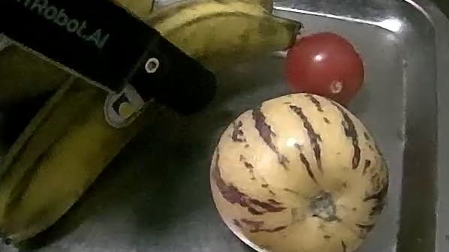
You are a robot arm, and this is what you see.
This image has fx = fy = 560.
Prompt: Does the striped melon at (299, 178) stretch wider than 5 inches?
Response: nope

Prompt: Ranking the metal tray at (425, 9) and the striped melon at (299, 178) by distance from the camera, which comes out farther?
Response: the metal tray

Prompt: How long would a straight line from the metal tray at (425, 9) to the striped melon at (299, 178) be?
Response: about 140 millimeters

